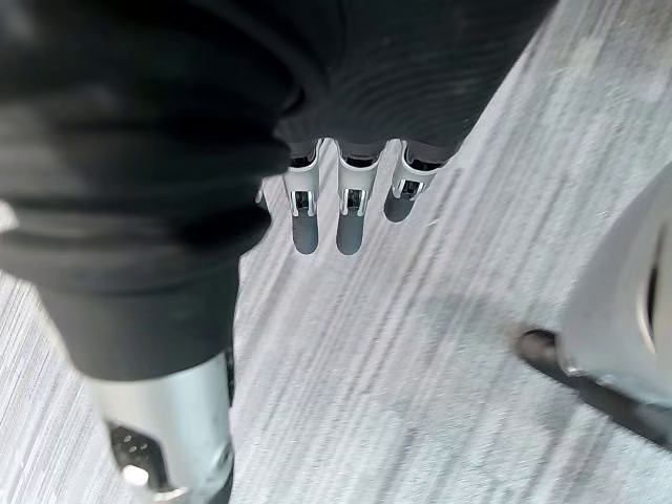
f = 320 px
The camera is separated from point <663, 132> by 44.1 centimeters.
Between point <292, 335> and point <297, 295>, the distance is 8.3 centimeters.
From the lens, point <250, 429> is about 66.8 centimeters away.
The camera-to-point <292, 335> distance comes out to 66.1 centimeters.
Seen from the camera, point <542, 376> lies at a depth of 46.0 centimeters.
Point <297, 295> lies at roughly 67.3 centimeters from the camera.
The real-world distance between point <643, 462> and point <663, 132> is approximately 45.1 centimeters.
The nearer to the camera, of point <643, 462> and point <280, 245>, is point <643, 462>.
